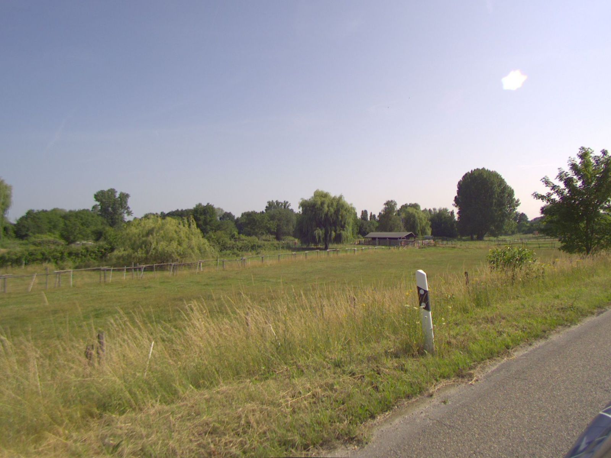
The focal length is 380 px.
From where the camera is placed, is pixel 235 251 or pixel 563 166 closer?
pixel 563 166

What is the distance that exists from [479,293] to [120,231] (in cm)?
5080

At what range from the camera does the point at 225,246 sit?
218ft

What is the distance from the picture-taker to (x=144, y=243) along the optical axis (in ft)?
140

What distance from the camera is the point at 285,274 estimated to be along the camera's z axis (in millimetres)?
33554

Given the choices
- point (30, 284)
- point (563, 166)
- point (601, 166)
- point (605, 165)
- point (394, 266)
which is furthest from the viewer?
point (394, 266)

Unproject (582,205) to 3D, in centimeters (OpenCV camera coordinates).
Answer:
(1579, -126, 2154)

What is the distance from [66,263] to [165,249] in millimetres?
11653

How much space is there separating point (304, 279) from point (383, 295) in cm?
1194

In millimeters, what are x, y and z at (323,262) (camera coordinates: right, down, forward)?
(2248, 4054, 48569)

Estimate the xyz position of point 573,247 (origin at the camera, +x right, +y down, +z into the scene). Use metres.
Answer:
(15.12, 1.00, 21.39)

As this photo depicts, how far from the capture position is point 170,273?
115ft

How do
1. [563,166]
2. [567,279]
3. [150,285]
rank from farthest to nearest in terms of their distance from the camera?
[150,285]
[563,166]
[567,279]

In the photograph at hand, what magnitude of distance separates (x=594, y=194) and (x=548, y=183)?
125 inches

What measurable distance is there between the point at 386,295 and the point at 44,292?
2193cm

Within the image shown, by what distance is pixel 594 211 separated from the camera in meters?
20.6

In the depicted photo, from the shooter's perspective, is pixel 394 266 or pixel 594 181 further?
pixel 394 266

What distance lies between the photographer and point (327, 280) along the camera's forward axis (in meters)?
29.6

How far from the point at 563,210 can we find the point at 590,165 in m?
3.31

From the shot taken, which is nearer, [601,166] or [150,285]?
[601,166]

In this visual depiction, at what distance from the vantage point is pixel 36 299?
22197 millimetres

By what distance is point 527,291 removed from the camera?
10.3 meters

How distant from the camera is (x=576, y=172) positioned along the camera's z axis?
21.0 metres
